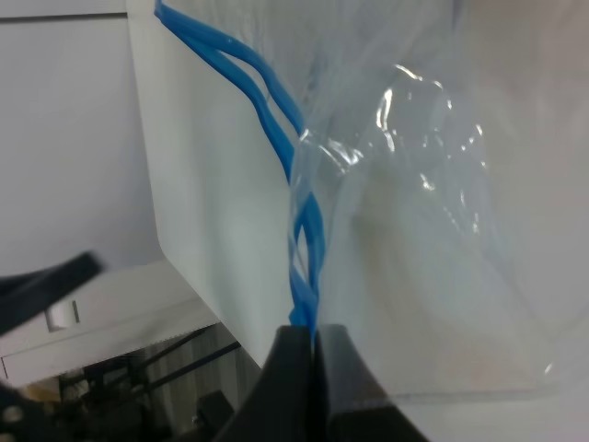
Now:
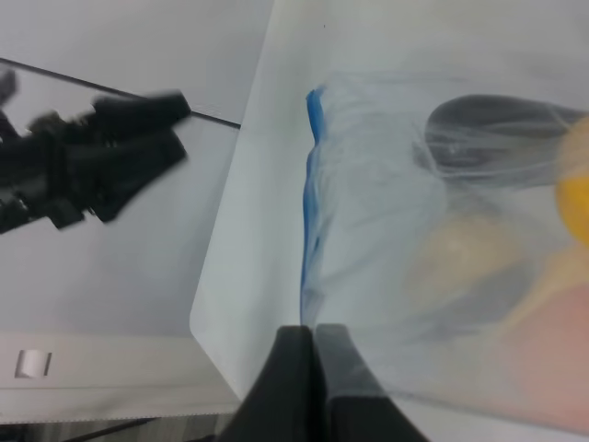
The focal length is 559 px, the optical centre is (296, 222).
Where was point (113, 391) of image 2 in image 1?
[151, 317]
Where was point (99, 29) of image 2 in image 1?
out of view
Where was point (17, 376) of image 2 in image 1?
[51, 330]
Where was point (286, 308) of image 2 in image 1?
[218, 210]
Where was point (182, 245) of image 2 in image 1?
[127, 167]
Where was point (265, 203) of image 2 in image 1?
[171, 99]
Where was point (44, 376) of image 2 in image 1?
[77, 323]
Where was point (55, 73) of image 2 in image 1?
out of view
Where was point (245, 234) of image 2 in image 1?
[167, 139]
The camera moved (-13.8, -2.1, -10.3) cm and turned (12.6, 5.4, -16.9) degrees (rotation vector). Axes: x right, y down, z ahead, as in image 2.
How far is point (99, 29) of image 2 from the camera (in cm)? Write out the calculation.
In image 1: out of view, so can't triangulate
Depth by eye ≈ 75.6 cm
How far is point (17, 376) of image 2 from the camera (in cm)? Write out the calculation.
In image 1: (51, 330)
Lens distortion: small
Without the rotation = (51, 330) rotated by (-12.6, -5.4, 16.9) degrees = (-73, 377)
Parallax in x = -73 - 17 = -90 px
Pixels from centre = -73 - 296 = -369 px
Depth = (focal length · move right - pixels from centre · move ahead) / parallax = (559 · (-13.8) - (-369) · (-10.3)) / (-90) = (-7714.2 - 3800.7) / (-90) = -11514.9 / (-90) = 127.9 cm
